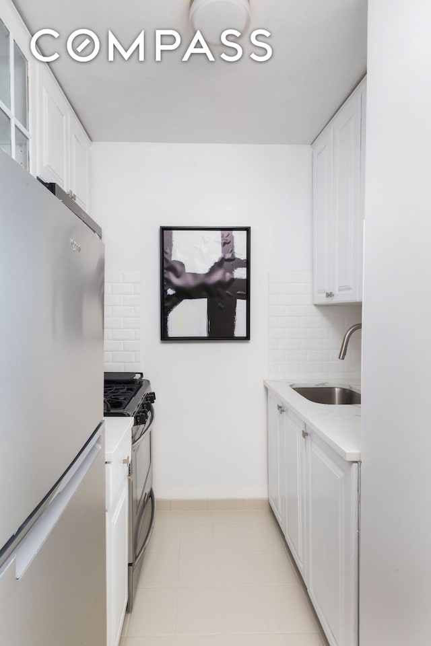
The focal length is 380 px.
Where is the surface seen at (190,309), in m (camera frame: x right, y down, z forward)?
(-0.17, -0.09, 2.49)

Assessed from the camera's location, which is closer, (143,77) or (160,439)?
(143,77)

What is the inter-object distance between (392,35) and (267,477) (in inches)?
94.9

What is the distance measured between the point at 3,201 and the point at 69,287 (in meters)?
0.29

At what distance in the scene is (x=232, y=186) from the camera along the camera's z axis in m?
2.52

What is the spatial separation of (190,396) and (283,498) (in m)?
0.85

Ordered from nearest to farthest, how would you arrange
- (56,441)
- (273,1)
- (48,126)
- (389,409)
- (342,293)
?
(56,441)
(389,409)
(273,1)
(48,126)
(342,293)

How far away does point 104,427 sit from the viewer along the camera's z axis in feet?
3.64

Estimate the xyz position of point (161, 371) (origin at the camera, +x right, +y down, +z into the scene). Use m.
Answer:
(-0.36, 0.32, 2.52)

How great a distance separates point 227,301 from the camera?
8.20 ft

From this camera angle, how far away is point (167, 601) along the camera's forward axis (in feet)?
5.62

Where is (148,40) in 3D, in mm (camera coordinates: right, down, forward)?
(-280, -1179, 1567)

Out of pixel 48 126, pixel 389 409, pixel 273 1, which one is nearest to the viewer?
pixel 389 409

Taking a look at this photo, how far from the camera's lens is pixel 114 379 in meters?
2.22

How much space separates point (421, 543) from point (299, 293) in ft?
5.99

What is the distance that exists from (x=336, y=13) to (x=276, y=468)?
2.24m

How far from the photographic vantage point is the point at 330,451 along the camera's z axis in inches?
54.7

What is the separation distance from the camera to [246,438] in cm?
257

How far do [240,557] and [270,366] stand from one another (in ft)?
3.72

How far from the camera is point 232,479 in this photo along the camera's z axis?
101 inches

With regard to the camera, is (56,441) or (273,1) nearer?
(56,441)

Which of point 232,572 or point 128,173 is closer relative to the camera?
point 232,572

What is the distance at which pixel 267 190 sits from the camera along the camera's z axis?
2.53 metres
